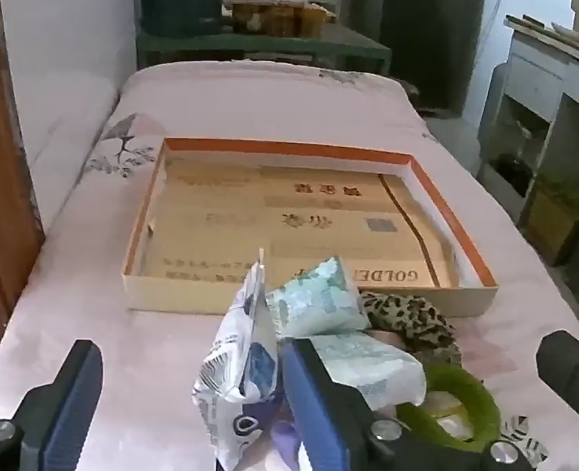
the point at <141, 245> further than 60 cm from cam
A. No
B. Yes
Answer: A.
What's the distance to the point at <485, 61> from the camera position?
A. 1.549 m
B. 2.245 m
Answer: B.
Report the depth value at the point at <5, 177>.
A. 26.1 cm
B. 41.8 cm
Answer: A.
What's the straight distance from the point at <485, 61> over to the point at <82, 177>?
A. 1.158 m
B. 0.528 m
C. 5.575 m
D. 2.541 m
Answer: D.
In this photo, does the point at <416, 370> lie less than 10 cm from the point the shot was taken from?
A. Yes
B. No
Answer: B.
